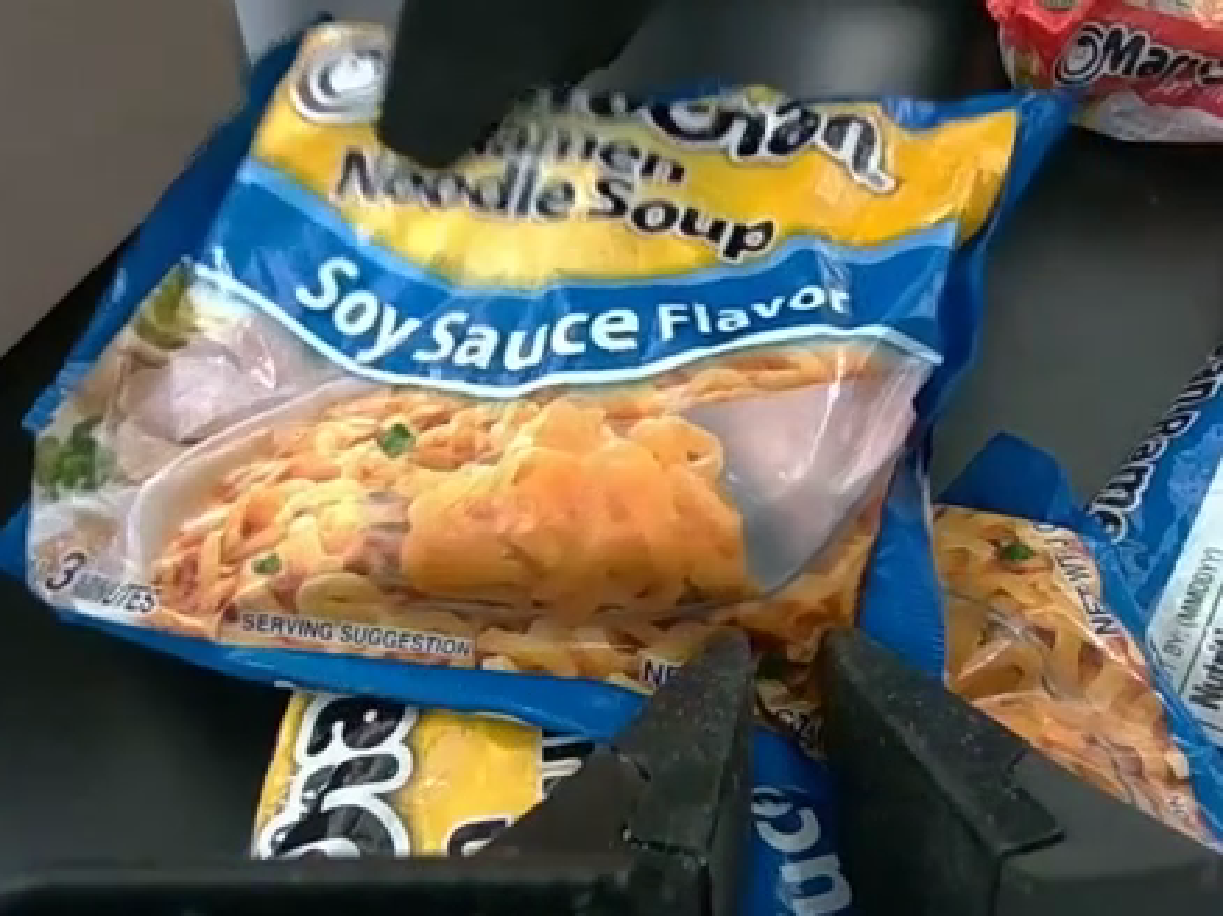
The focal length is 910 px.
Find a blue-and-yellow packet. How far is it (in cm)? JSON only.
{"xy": [478, 417], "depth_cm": 10.7}
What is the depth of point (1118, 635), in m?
0.110
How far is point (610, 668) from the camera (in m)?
0.100
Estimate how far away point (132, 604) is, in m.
0.105
